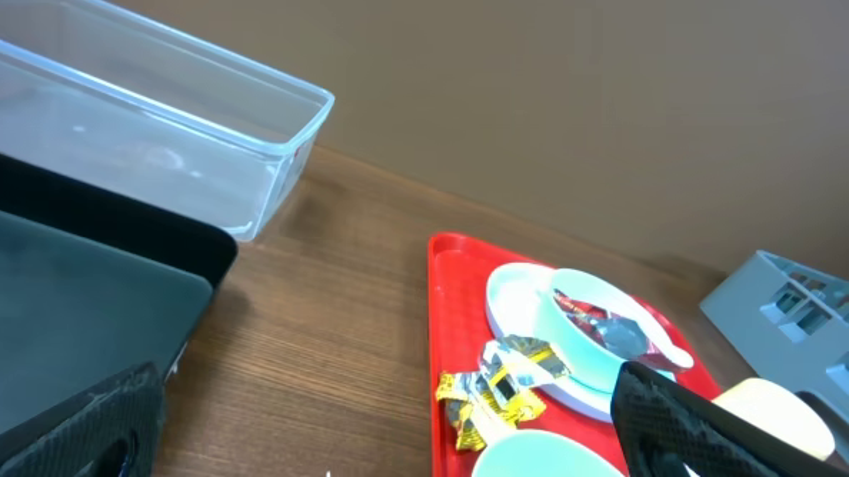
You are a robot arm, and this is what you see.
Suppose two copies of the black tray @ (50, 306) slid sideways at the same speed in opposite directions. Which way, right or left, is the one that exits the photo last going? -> right
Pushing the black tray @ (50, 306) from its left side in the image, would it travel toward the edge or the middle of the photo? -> the middle
